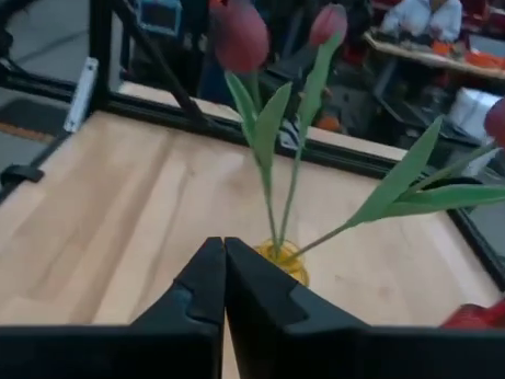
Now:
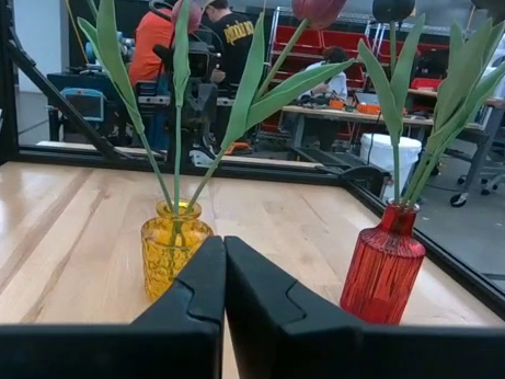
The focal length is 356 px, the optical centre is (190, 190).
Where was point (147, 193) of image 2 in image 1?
[231, 174]
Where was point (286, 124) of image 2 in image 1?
[373, 63]
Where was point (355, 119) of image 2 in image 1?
[459, 71]
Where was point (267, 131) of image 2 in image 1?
[349, 64]
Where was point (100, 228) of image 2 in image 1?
[188, 218]
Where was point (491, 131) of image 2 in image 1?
out of view
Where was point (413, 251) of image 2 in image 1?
out of view
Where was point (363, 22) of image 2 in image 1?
out of view
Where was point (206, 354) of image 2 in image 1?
on the gripper
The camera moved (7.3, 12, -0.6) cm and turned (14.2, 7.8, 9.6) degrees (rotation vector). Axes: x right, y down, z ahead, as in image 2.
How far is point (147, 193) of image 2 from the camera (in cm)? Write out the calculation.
Match in image 1: (231, 174)
Lens distortion: small
Without the rotation = (231, 174) rotated by (-14.2, -7.8, -9.6) degrees = (187, 260)
Disparity in y = 260 − 193 = 67 px
Pixels from centre = 260 − 190 = 70 px
Depth = (focal length × move down − pixels from centre × move ahead) ÷ disparity = (356 × 12 − 70 × (-0.6)) ÷ 67 = (4272 − (-42)) ÷ 67 = 4314 ÷ 67 = 64.4 cm
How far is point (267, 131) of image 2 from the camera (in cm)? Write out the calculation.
Match in image 1: (349, 64)
Lens distortion: small
Without the rotation = (349, 64) rotated by (-14.2, -7.8, -9.6) degrees = (273, 142)
Disparity in y = 142 − 131 = 11 px
Pixels from centre = 142 − 190 = -48 px
Depth = (focal length × move down − pixels from centre × move ahead) ÷ disparity = (356 × 12 − (-48) × (-0.6)) ÷ 11 = (4272 − 28.8) ÷ 11 = 4243.2 ÷ 11 = 385.7 cm
